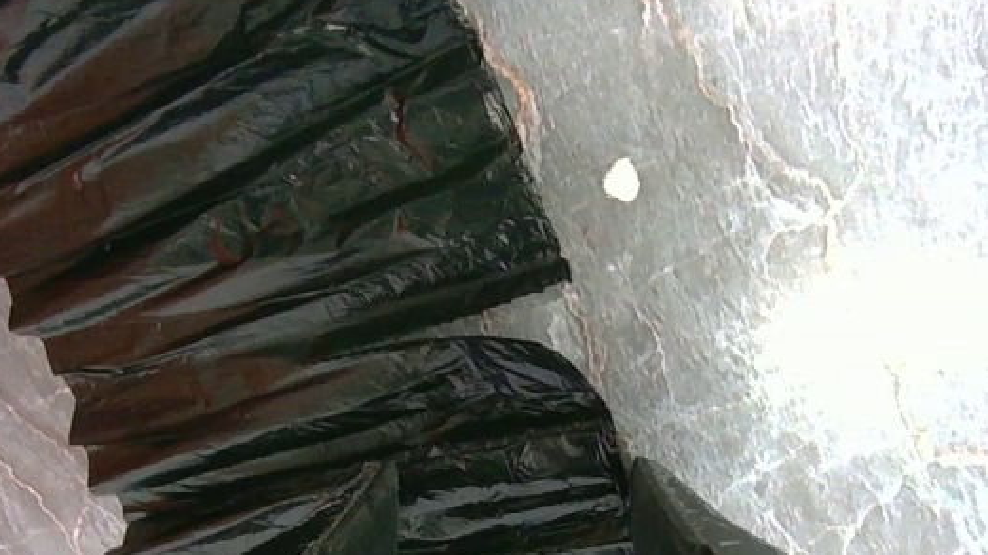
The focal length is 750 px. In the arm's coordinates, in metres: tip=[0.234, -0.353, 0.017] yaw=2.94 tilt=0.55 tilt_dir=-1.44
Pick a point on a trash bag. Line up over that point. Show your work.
Trash bag: at (227, 147)
Spot straight below the gripper: (516, 475)
Gap right in the image ~ -0.054 m
Gap up in the image ~ 0.064 m
Image right, in the arm's axes = (cos(yaw), sin(yaw)) = (cos(2.94), sin(2.94)) = (-0.980, 0.200)
Image up, in the arm's axes = (-sin(yaw), cos(yaw)) = (-0.200, -0.980)
Move = gap right * image right + gap up * image up = -0.054 * (-0.980, 0.200) + 0.064 * (-0.200, -0.980) = (0.040, -0.074) m
Goal = tip + move = (0.234, -0.353) + (0.040, -0.074) = (0.274, -0.427) m
Length of the move = sqrt(0.040**2 + (-0.074)**2) = 0.084 m
Lined up already (within 0.02 m)? 0.084 >= 0.02, so no
